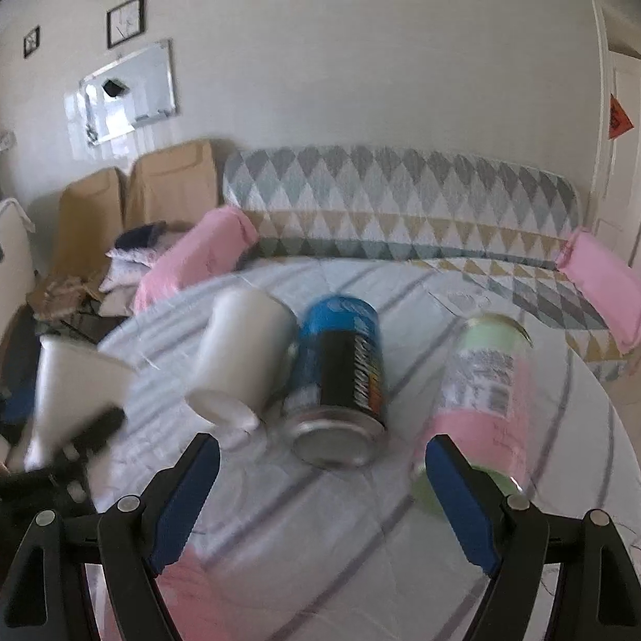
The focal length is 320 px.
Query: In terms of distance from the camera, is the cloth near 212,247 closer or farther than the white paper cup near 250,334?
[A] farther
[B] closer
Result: [A] farther
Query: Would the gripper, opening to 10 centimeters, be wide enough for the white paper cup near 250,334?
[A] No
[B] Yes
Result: [B] Yes
